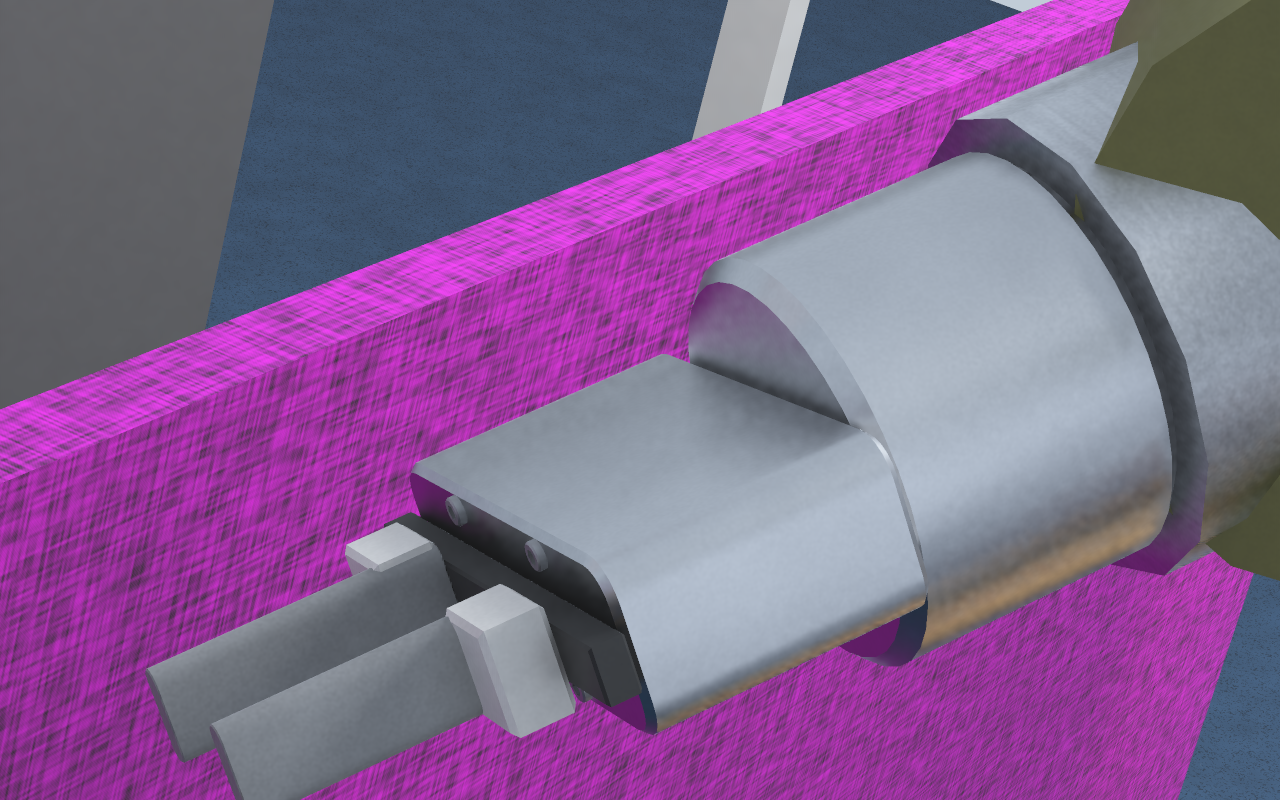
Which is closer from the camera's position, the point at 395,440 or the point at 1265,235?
the point at 1265,235

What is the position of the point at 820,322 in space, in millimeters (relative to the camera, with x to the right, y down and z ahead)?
(28, -12, 552)

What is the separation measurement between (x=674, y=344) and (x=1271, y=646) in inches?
108.43

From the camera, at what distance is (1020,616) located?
1.371 meters

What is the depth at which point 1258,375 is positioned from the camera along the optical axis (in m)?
0.564

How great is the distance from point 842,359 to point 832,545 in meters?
0.031

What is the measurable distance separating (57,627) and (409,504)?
14.2 centimetres

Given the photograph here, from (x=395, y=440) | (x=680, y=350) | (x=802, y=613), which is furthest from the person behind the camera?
(x=680, y=350)

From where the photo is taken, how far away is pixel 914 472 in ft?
1.796

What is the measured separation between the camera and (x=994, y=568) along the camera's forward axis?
0.561 m

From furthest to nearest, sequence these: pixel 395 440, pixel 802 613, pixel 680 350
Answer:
pixel 680 350, pixel 395 440, pixel 802 613

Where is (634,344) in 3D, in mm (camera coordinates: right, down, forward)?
(-1, -14, 911)

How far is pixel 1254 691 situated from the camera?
3.494 m

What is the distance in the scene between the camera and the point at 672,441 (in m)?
0.563

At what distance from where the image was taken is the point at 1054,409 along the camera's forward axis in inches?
21.87

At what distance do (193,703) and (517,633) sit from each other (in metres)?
0.061

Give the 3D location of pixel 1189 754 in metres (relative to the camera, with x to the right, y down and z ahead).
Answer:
(0.271, 0.175, 1.778)

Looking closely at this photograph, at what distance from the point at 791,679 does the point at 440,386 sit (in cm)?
34.9

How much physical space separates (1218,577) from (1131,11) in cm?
104.8

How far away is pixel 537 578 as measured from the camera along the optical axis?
55.2 cm

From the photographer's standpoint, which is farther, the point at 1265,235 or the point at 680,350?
the point at 680,350

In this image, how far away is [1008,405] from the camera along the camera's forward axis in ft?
1.814
